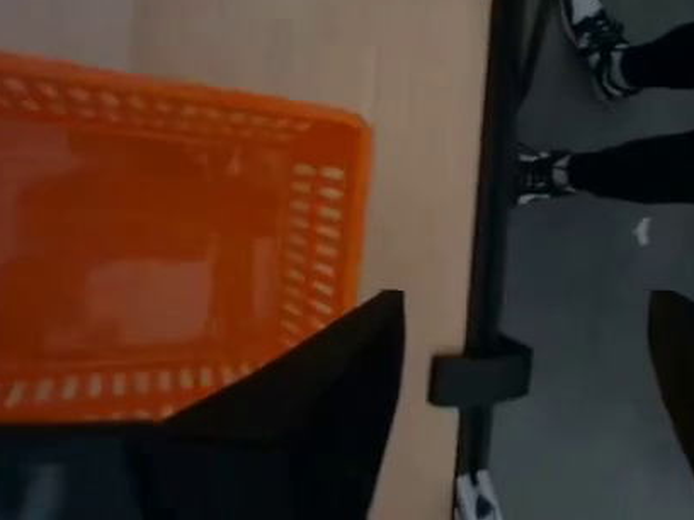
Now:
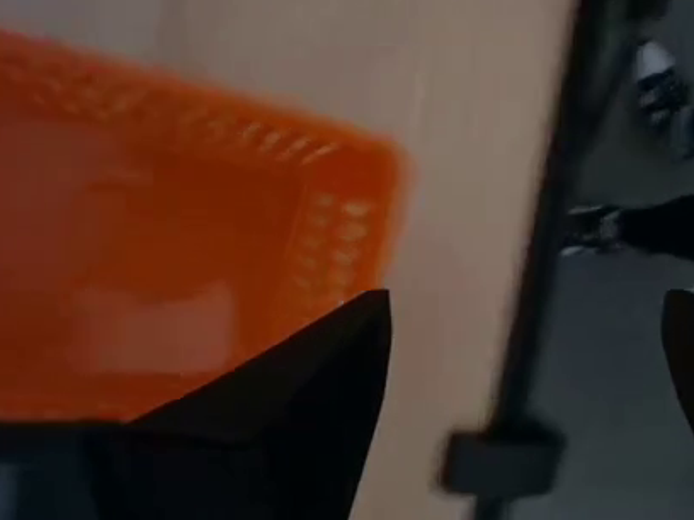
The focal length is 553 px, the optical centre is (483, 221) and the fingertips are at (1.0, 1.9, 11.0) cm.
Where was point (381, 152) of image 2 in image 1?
[348, 126]
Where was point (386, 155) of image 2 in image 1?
[353, 128]
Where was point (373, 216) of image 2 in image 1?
[348, 178]
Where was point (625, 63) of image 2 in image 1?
[541, 20]
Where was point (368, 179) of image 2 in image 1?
[339, 148]
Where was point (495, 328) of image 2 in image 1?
[461, 265]
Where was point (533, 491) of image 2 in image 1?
[511, 396]
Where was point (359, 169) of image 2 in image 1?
[331, 139]
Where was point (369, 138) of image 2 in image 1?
[339, 114]
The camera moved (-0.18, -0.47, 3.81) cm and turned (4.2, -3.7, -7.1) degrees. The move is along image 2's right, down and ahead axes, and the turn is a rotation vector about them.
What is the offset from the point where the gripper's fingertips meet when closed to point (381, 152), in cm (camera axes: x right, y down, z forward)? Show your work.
Match in image 1: (348, 126)
Lens distortion: small
Corrected for the turn = (348, 126) rotated by (-4.2, 3.7, 7.1) degrees = (396, 155)
Disparity in x = 396 − 381 = 15 px
Pixels from centre = 396 − 483 = -87 px
Depth = (focal length × move right − pixels from centre × move ahead) ÷ disparity = (553 × (-0.18) − (-87) × 3.81) ÷ 15 = (-99.54 − (-331.47)) ÷ 15 = 231.93 ÷ 15 = 15.5 cm
Right of the camera = (x − centre x) × depth ÷ focal length = (381 − 483) × 15.5 ÷ 553 = -2.9 cm
Down from the camera = (y − centre y) × depth ÷ focal length = (152 − 221) × 15.5 ÷ 553 = -1.9 cm
Offset = (right, down, depth) − fingertips = (-2.9, -1.9, 15.5) − (1.0, 1.9, 11.0) = (-3.9, -3.8, 4.5) cm
Would the fingertips close on that exact spot? no
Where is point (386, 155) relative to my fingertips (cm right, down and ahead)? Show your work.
Match in image 1: (353, 128)
Lens distortion: small
Corrected for the turn = (353, 128) rotated by (-4.2, 3.7, 7.1) degrees = (401, 157)
Disparity in x = 401 − 386 = 15 px
Pixels from centre = 401 − 483 = -82 px
Depth = (focal length × move right − pixels from centre × move ahead) ÷ disparity = (553 × (-0.18) − (-82) × 3.81) ÷ 15 = (-99.54 − (-312.42)) ÷ 15 = 212.88 ÷ 15 = 14.2 cm
Right of the camera = (x − centre x) × depth ÷ focal length = (386 − 483) × 14.2 ÷ 553 = -2.5 cm
Down from the camera = (y − centre y) × depth ÷ focal length = (155 − 221) × 14.2 ÷ 553 = -1.7 cm
Offset = (right, down, depth) − fingertips = (-2.5, -1.7, 14.2) − (1.0, 1.9, 11.0) = (-3.5, -3.6, 3.2) cm
Would the fingertips close on that exact spot? no
